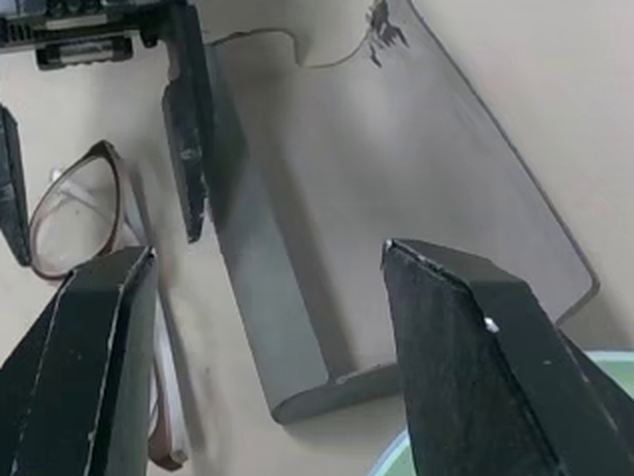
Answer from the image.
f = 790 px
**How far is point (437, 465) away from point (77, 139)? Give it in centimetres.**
25.1 centimetres

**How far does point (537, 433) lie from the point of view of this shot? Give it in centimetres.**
6.8 centimetres

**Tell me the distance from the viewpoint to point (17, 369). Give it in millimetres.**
68 millimetres

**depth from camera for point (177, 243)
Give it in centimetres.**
28.2 centimetres

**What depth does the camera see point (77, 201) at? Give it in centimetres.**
29.0 centimetres

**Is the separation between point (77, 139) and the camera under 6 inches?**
Nope

